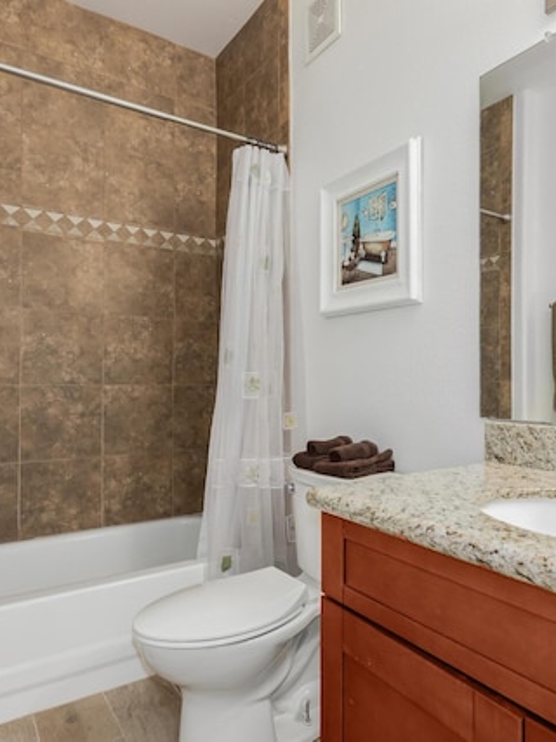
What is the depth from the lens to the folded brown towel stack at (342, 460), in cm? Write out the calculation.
Opposite edges: (295, 453), (394, 469)
Physical size across the view ≈ 31.1 cm
Size in pixels = √((394 - 295)² + (469 - 453)²) = 100 px
Focal length ≈ 510 px
Distance = focal length · physical size / size in pixels = 510 · 31.1 / 100 = 158.6 cm
